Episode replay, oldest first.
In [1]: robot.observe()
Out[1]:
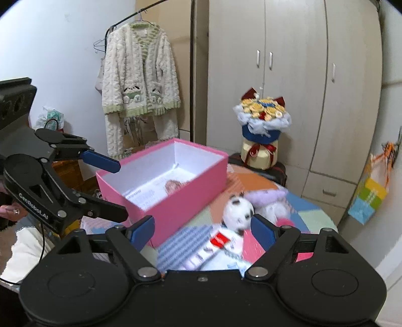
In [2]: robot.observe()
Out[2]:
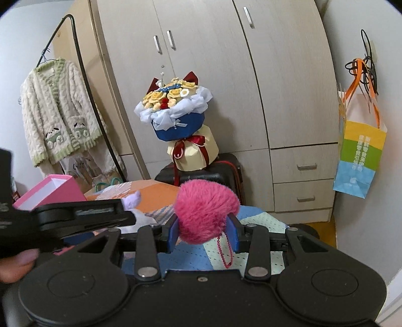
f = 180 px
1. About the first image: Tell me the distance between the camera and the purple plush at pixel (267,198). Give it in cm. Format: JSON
{"estimate_cm": 42.5}
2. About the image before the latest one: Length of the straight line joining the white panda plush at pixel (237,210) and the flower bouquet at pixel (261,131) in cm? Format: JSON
{"estimate_cm": 53.3}
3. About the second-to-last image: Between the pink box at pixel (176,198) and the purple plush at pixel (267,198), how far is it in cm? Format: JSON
{"estimate_cm": 21.5}
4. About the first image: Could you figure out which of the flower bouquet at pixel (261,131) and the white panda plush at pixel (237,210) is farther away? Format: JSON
{"estimate": "flower bouquet"}
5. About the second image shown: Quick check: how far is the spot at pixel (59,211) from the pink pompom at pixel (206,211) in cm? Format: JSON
{"estimate_cm": 11.3}
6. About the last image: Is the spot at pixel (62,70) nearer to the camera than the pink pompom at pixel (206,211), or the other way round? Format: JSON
{"estimate": "pink pompom at pixel (206,211)"}
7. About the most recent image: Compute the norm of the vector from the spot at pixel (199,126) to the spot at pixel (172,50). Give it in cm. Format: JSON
{"estimate_cm": 41.8}
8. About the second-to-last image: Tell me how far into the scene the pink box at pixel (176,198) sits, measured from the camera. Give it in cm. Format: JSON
{"estimate_cm": 36.8}
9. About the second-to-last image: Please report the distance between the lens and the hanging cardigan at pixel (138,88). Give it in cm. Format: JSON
{"estimate_cm": 104.9}
